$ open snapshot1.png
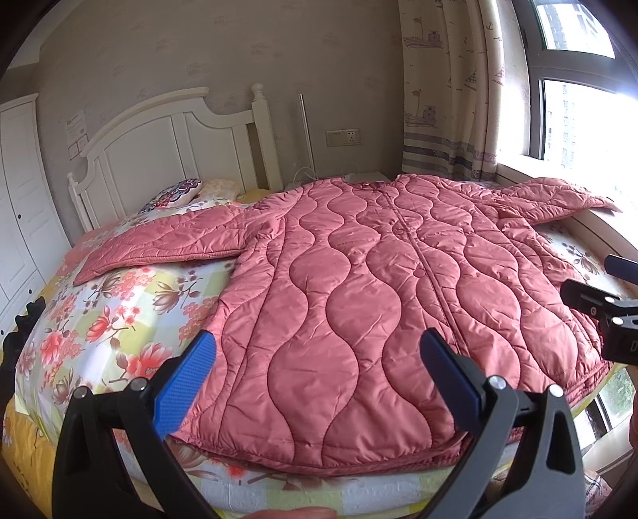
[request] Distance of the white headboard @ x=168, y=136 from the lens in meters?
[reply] 1.063 meters
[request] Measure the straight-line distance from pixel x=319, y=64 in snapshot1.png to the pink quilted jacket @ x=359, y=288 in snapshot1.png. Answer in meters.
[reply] 1.224 meters
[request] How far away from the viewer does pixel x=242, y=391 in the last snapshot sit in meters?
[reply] 0.183 meters
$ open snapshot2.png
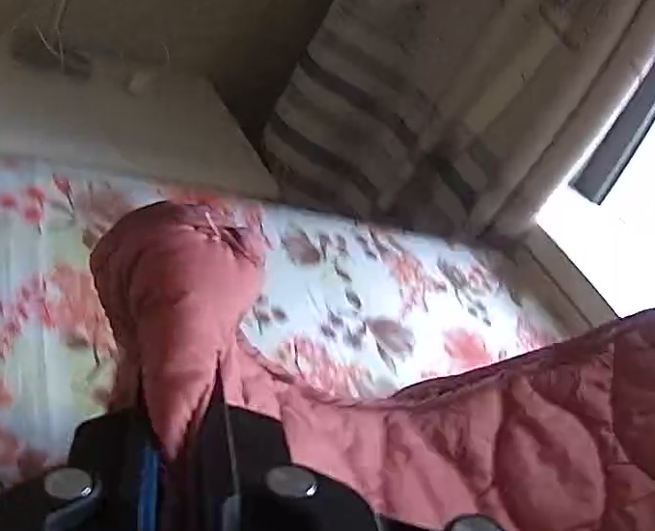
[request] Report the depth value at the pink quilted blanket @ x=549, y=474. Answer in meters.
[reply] 0.221 meters
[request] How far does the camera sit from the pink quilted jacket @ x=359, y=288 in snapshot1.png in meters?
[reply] 0.265 meters
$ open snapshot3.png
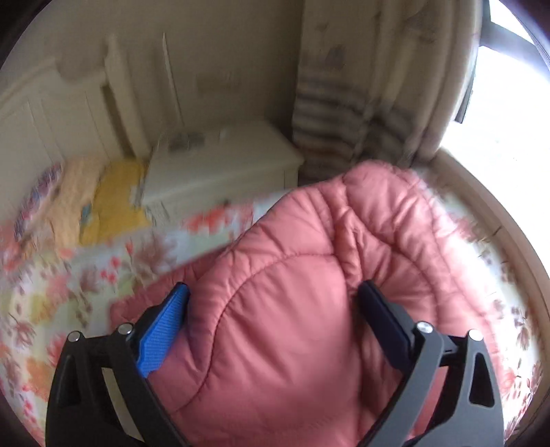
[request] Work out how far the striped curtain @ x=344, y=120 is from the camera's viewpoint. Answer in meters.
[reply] 0.585 meters
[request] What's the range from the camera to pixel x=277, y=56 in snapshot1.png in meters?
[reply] 0.906 meters
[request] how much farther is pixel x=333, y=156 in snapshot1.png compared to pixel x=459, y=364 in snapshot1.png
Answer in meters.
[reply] 1.144 meters
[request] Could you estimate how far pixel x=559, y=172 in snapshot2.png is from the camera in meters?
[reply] 0.739 meters
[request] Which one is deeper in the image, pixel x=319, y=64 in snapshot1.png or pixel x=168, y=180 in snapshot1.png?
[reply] pixel x=168, y=180 in snapshot1.png
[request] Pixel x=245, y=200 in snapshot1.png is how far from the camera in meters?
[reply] 1.133 meters
